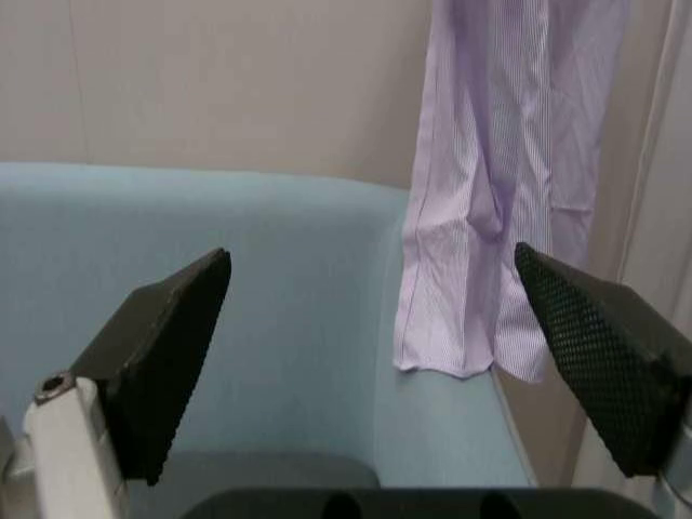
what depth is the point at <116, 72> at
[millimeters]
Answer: I'd say 618 millimeters.
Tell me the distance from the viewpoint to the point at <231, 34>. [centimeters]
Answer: Its depth is about 61.5 centimeters.
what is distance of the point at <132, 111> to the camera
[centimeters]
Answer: Somewhere near 63.3 centimeters.
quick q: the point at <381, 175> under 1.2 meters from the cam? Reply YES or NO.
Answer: YES
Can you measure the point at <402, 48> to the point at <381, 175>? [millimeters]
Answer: About 174 millimeters apart.
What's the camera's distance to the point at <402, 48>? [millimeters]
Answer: Looks like 627 millimeters.
